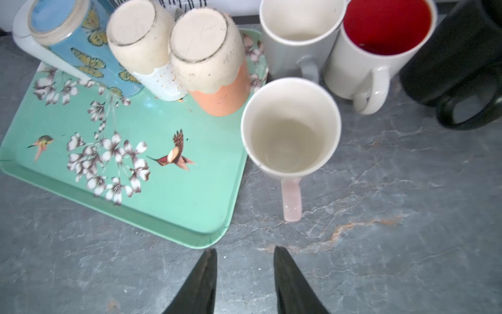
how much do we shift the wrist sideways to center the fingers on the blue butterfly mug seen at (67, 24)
left: 204 millimeters
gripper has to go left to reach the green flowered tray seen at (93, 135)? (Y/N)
Y
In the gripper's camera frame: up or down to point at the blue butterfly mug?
up
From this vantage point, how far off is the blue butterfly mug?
about 197 millimeters
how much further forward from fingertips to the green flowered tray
about 221 millimeters
